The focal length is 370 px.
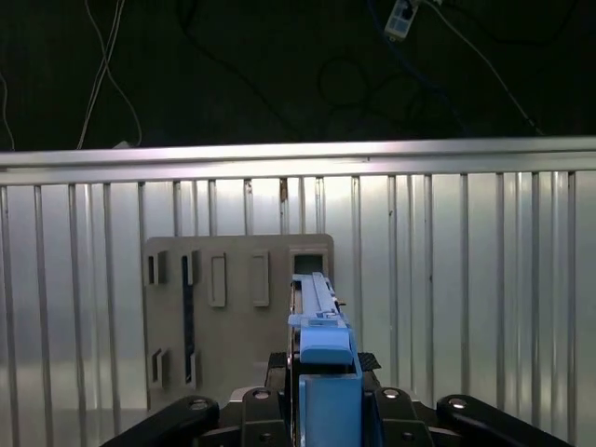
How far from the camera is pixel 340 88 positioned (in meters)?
1.234

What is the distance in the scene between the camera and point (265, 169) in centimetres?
41.0

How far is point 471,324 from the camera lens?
410 millimetres

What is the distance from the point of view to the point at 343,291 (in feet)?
1.350

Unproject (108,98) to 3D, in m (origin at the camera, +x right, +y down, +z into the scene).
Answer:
(-0.638, -0.441, 1.250)

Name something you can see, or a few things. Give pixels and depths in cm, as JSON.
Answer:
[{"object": "plate", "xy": [233, 327], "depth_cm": 40.5}, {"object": "disk", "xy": [317, 297], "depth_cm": 19.1}]

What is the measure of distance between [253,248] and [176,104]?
1018 mm

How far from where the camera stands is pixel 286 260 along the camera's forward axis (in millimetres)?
402

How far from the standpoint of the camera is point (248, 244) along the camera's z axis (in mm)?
403

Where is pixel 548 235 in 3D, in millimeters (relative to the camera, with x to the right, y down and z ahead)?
(280, 8, 407)

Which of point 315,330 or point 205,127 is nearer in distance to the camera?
point 315,330

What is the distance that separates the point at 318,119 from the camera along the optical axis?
1.242m

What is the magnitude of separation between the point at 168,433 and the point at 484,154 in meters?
0.414

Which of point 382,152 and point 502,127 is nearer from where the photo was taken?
point 382,152

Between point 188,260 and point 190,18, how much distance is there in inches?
45.49

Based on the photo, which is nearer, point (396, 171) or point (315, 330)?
point (315, 330)

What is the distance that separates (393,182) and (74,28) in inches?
53.30

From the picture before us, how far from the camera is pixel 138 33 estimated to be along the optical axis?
4.072 ft
